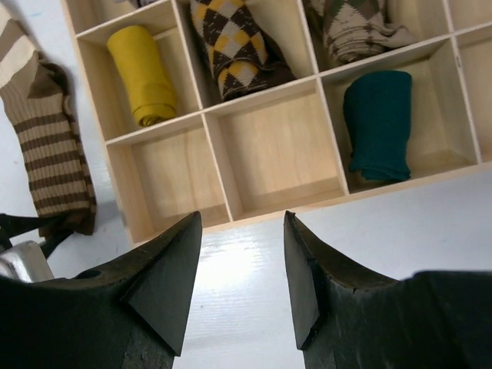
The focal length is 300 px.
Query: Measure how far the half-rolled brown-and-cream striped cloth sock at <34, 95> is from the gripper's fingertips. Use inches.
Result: 13.7 inches away.
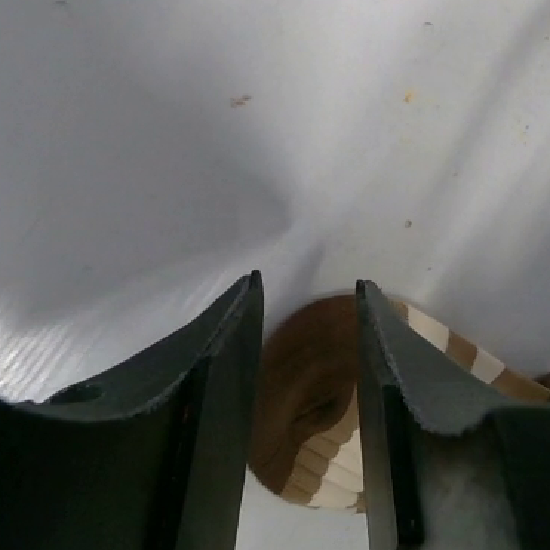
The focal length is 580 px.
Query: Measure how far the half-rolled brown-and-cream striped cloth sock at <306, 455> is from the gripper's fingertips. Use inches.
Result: 2.9 inches away.
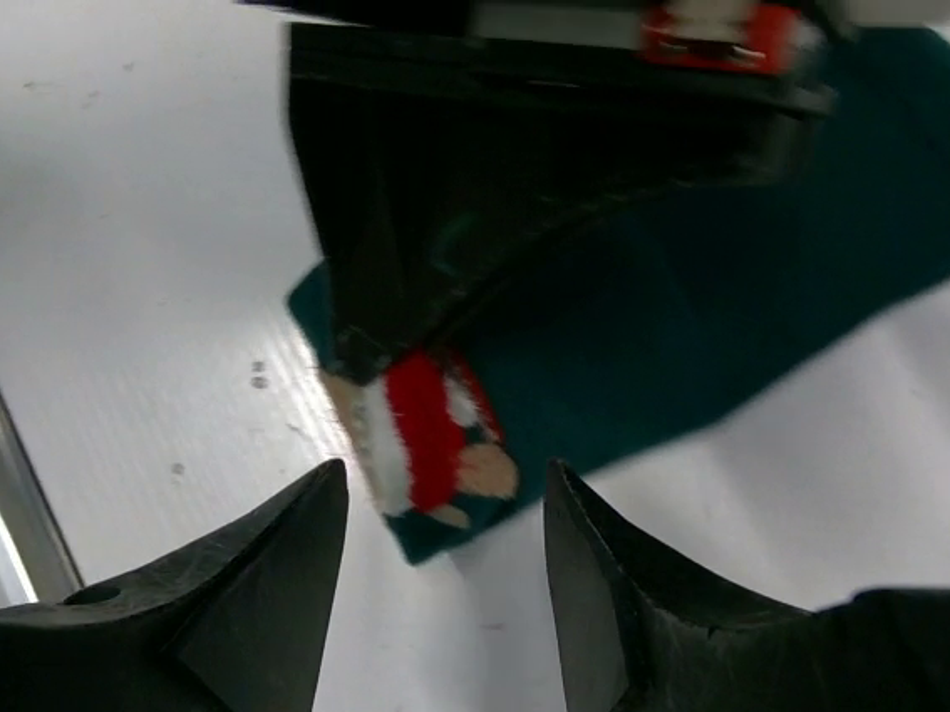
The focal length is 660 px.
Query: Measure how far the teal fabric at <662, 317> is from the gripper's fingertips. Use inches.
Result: 3.4 inches away.
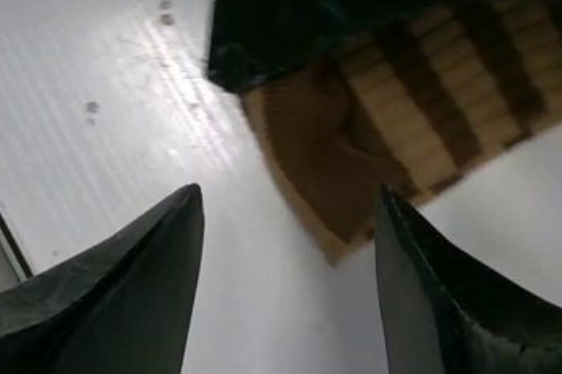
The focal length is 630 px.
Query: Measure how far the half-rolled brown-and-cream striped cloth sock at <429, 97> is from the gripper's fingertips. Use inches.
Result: 2.6 inches away.
